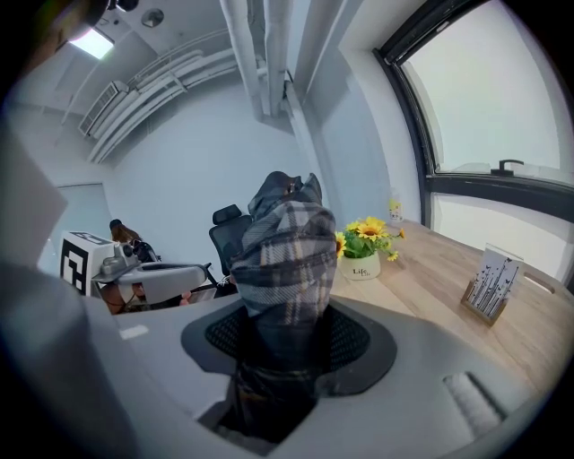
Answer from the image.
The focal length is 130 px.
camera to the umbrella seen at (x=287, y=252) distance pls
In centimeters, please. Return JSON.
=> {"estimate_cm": 7}
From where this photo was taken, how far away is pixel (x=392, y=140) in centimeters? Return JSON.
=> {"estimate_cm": 52}
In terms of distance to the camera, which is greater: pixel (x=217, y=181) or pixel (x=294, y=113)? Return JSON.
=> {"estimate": "pixel (x=217, y=181)"}
